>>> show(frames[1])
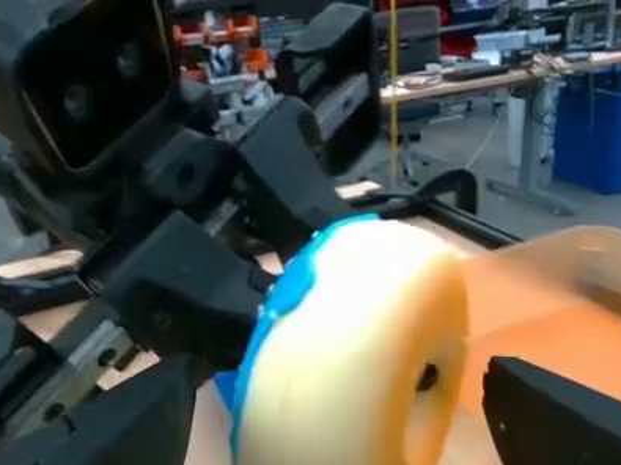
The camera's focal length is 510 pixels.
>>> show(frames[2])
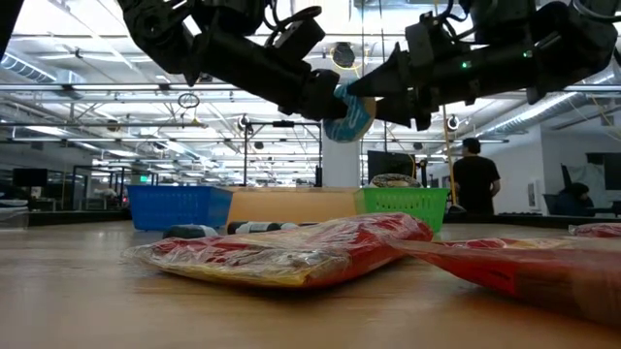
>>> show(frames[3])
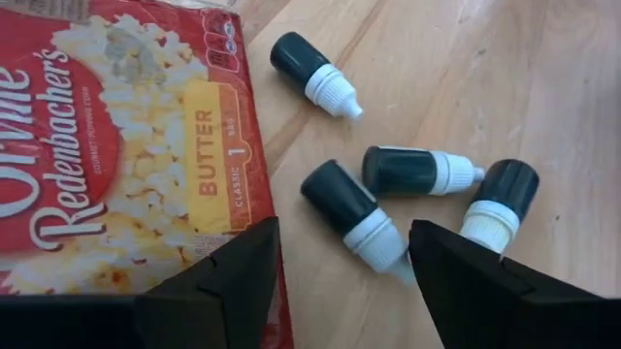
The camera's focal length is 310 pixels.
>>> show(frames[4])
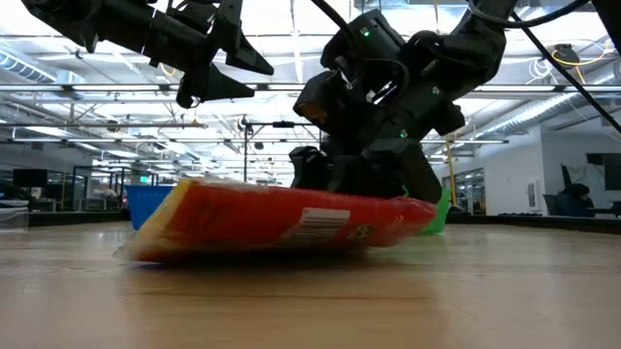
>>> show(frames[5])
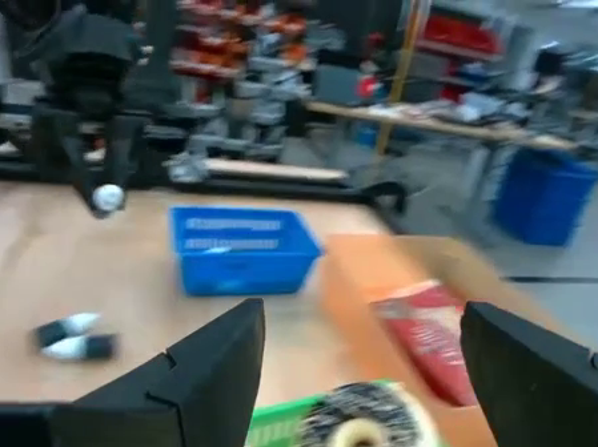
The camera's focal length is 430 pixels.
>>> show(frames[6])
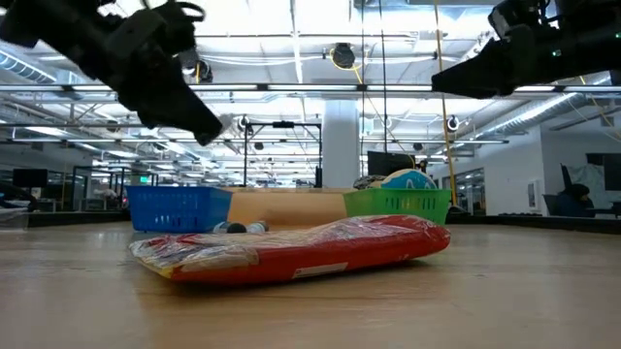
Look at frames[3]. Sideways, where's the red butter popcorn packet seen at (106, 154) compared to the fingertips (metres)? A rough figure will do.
left by 0.07

